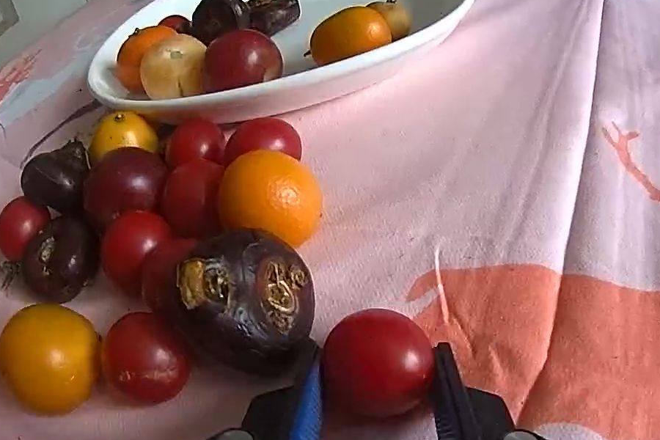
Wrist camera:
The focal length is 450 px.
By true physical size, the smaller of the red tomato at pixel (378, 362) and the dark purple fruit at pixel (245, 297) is the red tomato.
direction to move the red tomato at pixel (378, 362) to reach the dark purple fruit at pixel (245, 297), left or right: left
